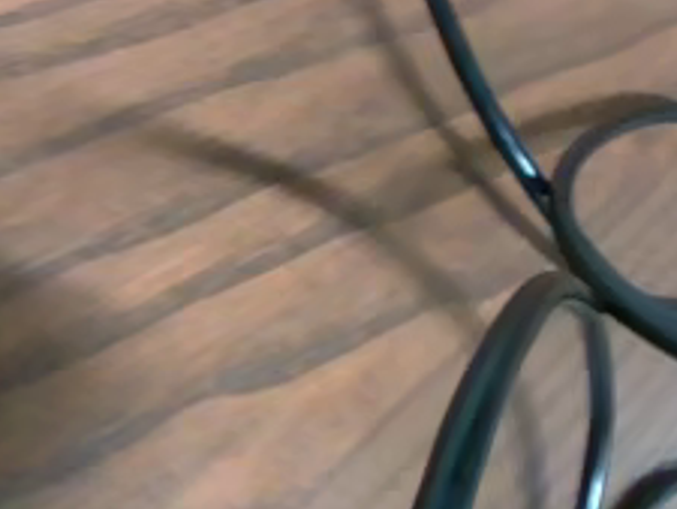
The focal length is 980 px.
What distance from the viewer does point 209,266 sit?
0.497ft

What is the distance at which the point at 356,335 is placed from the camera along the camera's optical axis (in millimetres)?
164

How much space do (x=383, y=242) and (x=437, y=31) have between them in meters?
0.045

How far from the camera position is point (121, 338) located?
0.140 m

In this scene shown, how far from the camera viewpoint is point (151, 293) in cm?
14.5

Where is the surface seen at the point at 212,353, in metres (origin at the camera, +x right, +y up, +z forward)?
(-0.019, -0.015, 0.148)

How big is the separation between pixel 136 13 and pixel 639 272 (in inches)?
4.71

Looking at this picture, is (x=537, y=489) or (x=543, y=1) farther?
(x=543, y=1)

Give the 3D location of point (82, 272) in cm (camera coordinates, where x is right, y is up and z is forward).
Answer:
(-3.6, -0.2, 14.0)

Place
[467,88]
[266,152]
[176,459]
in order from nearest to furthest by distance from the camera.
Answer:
1. [176,459]
2. [266,152]
3. [467,88]

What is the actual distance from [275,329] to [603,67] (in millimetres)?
112

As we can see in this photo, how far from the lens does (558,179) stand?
0.193m

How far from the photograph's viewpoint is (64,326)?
0.447 feet

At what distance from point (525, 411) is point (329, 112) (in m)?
0.065

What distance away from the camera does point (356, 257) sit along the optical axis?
0.168 metres

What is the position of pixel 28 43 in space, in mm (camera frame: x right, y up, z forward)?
(-45, 31, 144)

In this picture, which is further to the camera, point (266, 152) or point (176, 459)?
point (266, 152)

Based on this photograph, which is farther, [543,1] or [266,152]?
[543,1]

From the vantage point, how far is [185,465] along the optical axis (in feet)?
0.462

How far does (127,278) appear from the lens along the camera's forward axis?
143 millimetres

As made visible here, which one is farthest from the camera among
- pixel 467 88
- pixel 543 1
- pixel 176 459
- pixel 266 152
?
pixel 543 1

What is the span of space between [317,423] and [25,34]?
0.073 m

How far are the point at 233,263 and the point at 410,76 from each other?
2.24 inches
